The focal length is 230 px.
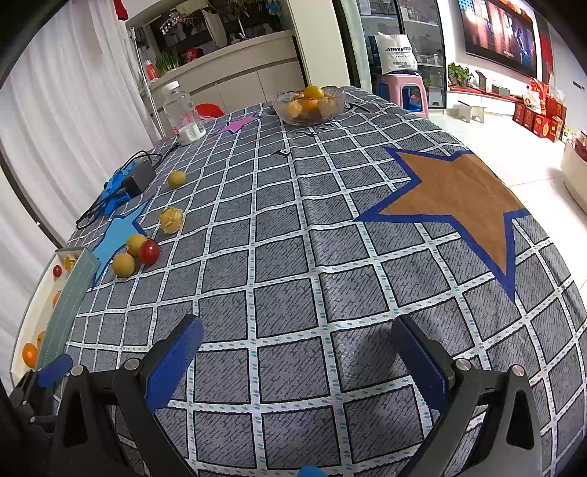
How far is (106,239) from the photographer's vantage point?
26.4 centimetres

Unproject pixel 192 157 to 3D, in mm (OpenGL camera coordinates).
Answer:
(-191, 172, -362)

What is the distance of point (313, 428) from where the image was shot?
0.284 feet

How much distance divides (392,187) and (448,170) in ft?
0.224

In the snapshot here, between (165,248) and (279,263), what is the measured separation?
129 mm

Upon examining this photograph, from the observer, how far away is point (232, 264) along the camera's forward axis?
0.546 feet

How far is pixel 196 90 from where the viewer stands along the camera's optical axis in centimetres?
113.0

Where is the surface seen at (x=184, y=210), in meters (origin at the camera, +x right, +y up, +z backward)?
(-0.131, 0.048, -0.242)

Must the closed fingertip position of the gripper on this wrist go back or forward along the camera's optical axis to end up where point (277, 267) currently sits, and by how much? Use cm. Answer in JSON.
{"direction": "forward", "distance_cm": 2.7}

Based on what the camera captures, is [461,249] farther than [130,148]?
No

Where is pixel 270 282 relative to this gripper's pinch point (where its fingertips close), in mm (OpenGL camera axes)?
(-17, 16, -19)

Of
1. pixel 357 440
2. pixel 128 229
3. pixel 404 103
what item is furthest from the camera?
pixel 404 103

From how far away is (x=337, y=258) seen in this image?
149mm

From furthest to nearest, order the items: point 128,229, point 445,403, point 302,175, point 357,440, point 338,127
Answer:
point 338,127 > point 128,229 > point 302,175 > point 357,440 > point 445,403

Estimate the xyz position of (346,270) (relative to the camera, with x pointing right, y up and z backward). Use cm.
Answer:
(3.2, -1.2, -14.2)

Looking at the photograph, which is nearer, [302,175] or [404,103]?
[302,175]

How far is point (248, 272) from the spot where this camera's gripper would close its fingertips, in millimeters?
50

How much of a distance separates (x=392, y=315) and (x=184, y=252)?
17.7cm

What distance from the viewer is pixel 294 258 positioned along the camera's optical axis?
158mm

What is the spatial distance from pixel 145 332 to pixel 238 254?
0.102 m

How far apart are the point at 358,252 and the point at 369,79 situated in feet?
5.229

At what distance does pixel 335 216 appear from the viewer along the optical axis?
0.176 metres

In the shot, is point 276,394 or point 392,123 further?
point 392,123

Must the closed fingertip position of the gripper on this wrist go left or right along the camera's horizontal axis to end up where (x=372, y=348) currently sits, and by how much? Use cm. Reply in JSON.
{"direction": "right", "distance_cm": 3.9}

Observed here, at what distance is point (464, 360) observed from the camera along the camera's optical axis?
0.060m

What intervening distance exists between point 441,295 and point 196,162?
380 mm

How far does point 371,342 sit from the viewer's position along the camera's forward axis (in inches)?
4.30
